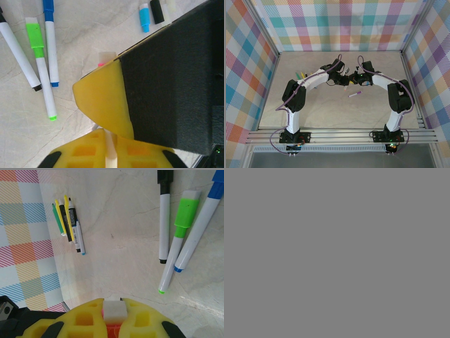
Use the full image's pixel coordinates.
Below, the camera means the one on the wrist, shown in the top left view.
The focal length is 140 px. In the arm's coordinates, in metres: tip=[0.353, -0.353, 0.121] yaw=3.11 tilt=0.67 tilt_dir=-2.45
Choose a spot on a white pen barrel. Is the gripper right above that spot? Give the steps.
White pen barrel: at (110, 154)
Where the gripper would land: (71, 110)
Offset right in the image ~ -0.007 m (measured parallel to the ground, though from here the point appears right of the landing spot)
Offset up in the image ~ -0.005 m
Image right, in the arm's axes = (cos(yaw), sin(yaw)) = (cos(3.11), sin(3.11)) = (-1.000, 0.032)
Image up, in the arm's axes = (-sin(yaw), cos(yaw)) = (-0.032, -1.000)
Move = offset right * image right + offset up * image up = -0.007 * (-1.000, 0.032) + (-0.005) * (-0.032, -1.000) = (0.007, 0.005) m
Goal = tip + move = (0.353, -0.353) + (0.007, 0.005) = (0.360, -0.348) m
Distance to move = sqrt(0.007**2 + 0.005**2) = 0.009 m
Lined up (within 0.02 m)? 0.009 < 0.02, so yes
